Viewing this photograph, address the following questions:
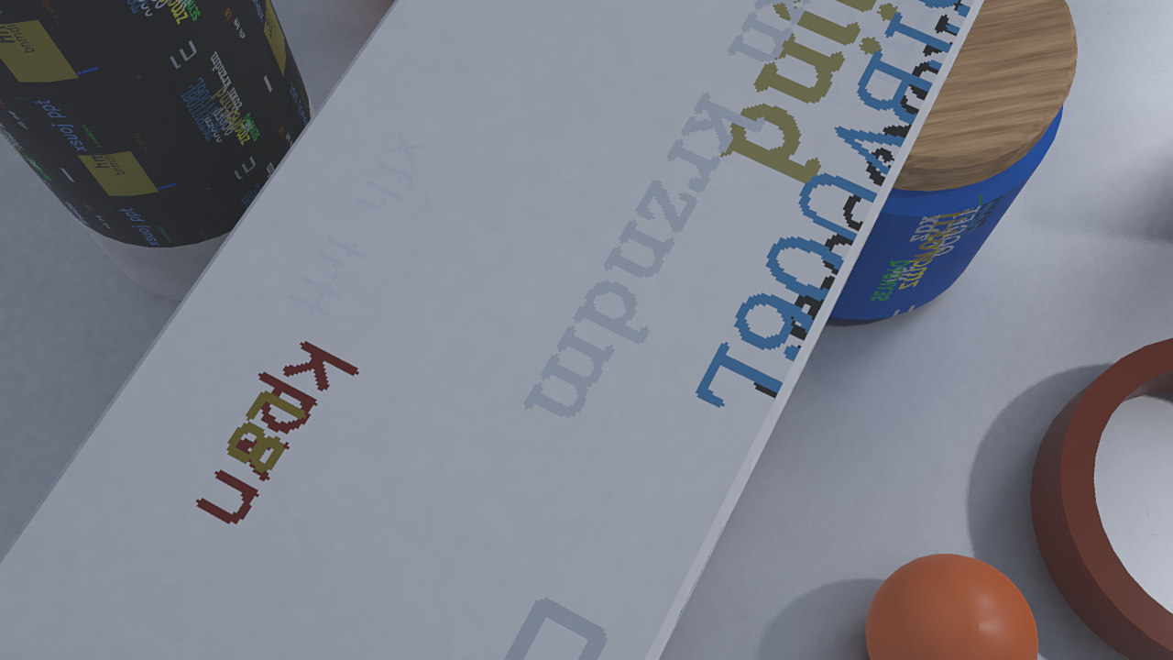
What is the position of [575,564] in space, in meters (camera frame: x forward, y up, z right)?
(0.112, -0.022, -0.001)

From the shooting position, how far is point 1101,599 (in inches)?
12.56

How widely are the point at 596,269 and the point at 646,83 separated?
0.075ft

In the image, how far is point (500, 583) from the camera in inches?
4.40

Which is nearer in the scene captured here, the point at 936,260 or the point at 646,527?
the point at 646,527

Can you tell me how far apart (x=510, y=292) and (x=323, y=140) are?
0.088 ft

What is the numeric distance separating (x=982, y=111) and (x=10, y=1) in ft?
0.695

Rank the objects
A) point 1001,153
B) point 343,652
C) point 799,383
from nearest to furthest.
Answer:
point 343,652
point 1001,153
point 799,383

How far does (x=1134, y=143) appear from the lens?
1.284 feet

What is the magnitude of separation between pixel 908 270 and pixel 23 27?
22.4cm

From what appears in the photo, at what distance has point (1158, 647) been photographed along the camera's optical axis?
1.027 ft

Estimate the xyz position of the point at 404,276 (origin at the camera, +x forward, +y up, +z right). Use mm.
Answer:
(123, 5, -19)

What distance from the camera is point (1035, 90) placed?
11.37 inches

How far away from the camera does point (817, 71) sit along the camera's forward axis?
5.19 inches

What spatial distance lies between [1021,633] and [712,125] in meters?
0.215

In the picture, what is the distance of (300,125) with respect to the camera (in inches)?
13.30

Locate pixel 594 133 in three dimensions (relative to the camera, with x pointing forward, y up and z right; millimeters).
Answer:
(129, 21, 1)

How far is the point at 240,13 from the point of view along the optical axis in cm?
28.3

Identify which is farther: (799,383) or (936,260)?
(799,383)

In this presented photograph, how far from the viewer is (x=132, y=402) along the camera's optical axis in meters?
0.118

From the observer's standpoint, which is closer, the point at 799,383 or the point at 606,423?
the point at 606,423

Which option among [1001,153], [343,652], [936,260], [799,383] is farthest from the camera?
[799,383]

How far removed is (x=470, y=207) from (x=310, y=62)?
299 mm
